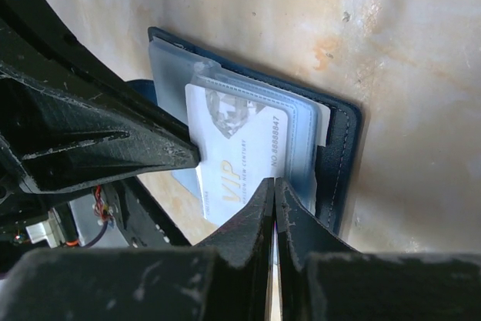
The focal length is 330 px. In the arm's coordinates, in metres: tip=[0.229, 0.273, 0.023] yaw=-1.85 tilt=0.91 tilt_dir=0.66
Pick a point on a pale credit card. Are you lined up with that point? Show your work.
Pale credit card: pixel (238, 126)
Spot straight below the gripper: (294, 175)
Gap right in the picture ≈ -0.019 m
Gap up in the picture ≈ 0.024 m
Picture right, in the arm's axes = (cos(yaw), sin(yaw)) = (cos(-1.85), sin(-1.85)) = (-0.276, -0.961)
Picture up, in the arm's axes = (-sin(yaw), cos(yaw)) = (0.961, -0.276)
Move = gap right × picture right + gap up × picture up = -0.019 × (-0.276, -0.961) + 0.024 × (0.961, -0.276) = (0.028, 0.012) m
Goal = tip + move = (0.229, 0.273) + (0.028, 0.012) = (0.257, 0.285) m
Distance to move = √(0.028² + 0.012²) = 0.030 m
Lined up (within 0.02 m)? 0.030 ≥ 0.02, so no
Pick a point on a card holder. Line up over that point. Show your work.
Card holder: pixel (335, 155)
Spot straight below the gripper: (294, 175)
Gap right in the picture ≈ 0.026 m
Gap up in the picture ≈ 0.021 m
Picture right, in the arm's axes = (cos(yaw), sin(yaw)) = (cos(-1.85), sin(-1.85)) = (-0.276, -0.961)
Picture up, in the arm's axes = (-sin(yaw), cos(yaw)) = (0.961, -0.276)
Move = gap right × picture right + gap up × picture up = 0.026 × (-0.276, -0.961) + 0.021 × (0.961, -0.276) = (0.013, -0.031) m
Goal = tip + move = (0.229, 0.273) + (0.013, -0.031) = (0.242, 0.242) m
Distance to move = √(0.013² + (-0.031)²) = 0.034 m
Lined up to begin with (within 0.02 m)? 0.034 ≥ 0.02, so no
